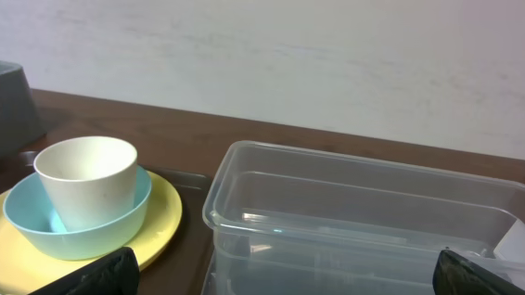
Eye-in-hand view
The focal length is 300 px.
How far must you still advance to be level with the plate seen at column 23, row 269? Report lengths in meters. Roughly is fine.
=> 0.12
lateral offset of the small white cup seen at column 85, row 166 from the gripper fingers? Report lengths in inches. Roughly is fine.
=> left by 7
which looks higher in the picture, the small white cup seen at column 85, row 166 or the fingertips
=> The small white cup seen at column 85, row 166
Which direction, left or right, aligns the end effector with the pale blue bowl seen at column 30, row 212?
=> left
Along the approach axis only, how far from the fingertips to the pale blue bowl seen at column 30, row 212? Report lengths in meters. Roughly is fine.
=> 0.15
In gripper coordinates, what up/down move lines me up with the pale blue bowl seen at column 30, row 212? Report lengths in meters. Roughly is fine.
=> down by 0.08
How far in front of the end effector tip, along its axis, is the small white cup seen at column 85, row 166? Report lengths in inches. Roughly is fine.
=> 7
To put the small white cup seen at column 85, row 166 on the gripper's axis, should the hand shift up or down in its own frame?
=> down
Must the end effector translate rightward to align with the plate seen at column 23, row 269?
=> Nope
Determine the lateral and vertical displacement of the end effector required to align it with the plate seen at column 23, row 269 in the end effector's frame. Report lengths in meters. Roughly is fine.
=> left by 0.22 / down by 0.11
